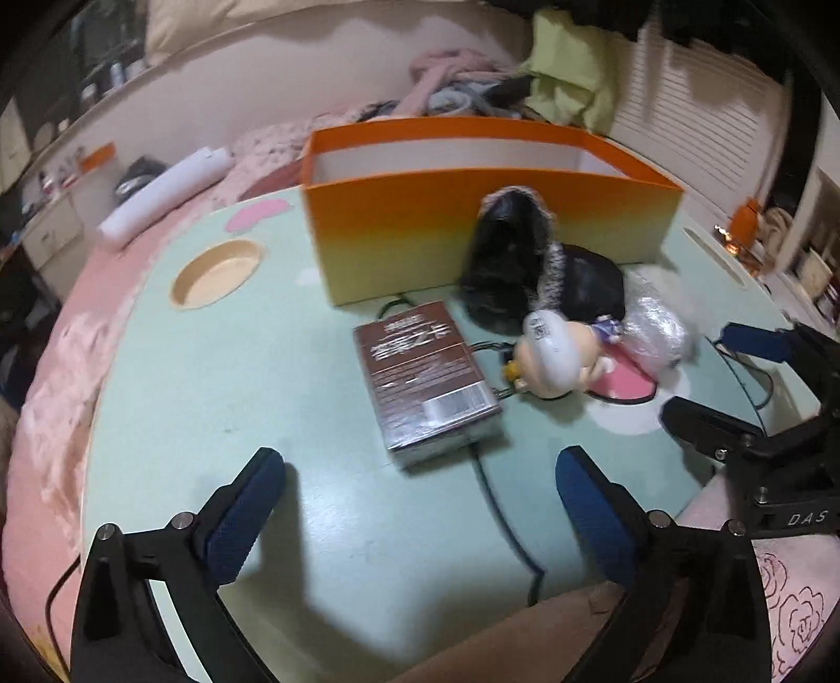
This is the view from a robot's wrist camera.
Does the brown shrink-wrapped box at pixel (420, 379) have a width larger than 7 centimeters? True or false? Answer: False
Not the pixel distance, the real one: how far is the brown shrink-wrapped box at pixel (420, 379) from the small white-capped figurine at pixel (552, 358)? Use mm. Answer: Roughly 45 millimeters
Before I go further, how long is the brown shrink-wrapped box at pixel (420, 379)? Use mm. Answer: Roughly 56 millimeters
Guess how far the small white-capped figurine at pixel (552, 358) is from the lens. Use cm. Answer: Roughly 10.3 centimeters
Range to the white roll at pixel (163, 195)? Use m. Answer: Roughly 0.667 meters
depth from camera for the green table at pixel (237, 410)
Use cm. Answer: Roughly 12.5 centimeters
